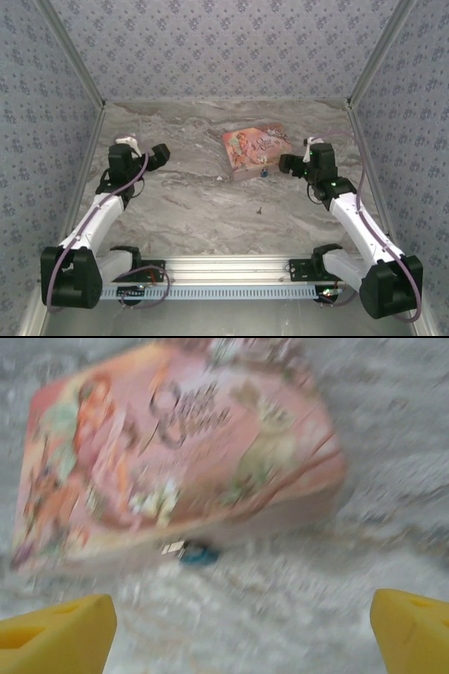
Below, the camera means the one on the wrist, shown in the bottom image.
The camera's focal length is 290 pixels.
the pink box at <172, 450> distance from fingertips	14.3 cm
